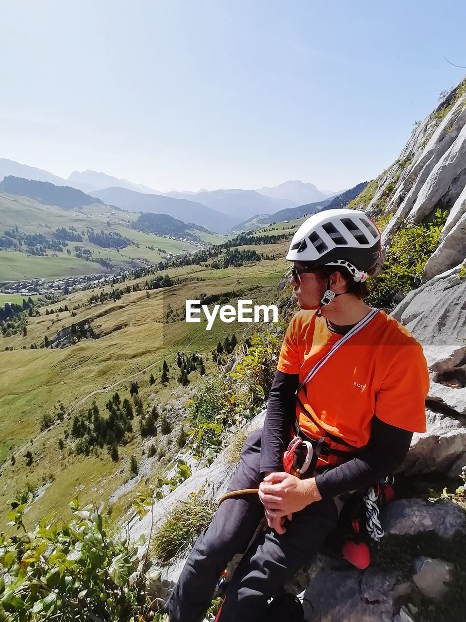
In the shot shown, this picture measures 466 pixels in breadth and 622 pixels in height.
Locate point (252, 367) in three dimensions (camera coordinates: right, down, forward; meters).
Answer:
(0.45, 1.30, 7.37)

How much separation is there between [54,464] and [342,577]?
7658 cm

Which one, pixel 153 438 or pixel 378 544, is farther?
pixel 153 438

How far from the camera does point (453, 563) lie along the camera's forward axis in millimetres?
2939

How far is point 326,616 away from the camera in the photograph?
3033 mm

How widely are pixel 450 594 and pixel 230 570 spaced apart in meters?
2.32

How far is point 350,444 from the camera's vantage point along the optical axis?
315 centimetres

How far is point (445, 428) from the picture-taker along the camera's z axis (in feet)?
12.7

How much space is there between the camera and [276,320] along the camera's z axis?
894 centimetres

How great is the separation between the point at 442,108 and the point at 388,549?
2921 centimetres

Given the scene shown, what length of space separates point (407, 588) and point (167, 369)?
7954 centimetres

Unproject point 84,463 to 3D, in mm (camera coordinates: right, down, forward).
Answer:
(-27436, 28063, 58938)

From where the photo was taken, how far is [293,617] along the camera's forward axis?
3.00 metres

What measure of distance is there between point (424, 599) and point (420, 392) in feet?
6.16

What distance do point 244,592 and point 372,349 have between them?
100 inches

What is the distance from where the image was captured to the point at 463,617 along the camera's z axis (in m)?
2.68

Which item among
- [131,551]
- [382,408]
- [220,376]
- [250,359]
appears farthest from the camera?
[220,376]

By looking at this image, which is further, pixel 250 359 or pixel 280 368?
pixel 250 359

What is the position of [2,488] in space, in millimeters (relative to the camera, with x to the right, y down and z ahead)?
(-45408, 34808, 62875)

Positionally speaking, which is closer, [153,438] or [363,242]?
[363,242]

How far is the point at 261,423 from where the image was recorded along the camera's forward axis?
5.90m

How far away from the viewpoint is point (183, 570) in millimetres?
3252

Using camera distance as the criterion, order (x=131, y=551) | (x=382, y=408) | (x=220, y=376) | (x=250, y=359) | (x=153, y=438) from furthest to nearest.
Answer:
(x=153, y=438)
(x=220, y=376)
(x=250, y=359)
(x=131, y=551)
(x=382, y=408)
